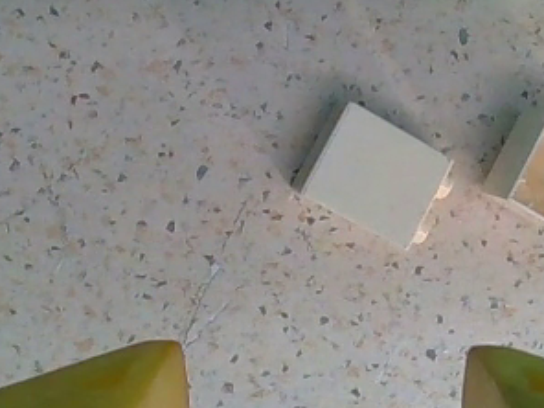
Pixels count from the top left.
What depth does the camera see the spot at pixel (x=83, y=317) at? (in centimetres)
Close to 22.1 centimetres.
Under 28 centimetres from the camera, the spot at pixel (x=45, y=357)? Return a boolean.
true
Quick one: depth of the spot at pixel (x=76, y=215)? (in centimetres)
I'd say 21.6 centimetres.
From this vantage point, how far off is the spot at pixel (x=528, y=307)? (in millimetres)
It's roughly 244 millimetres from the lens.
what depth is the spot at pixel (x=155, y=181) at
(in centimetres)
21.8 centimetres.
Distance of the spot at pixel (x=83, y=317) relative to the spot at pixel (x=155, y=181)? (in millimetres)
Roughly 45 millimetres in a straight line.
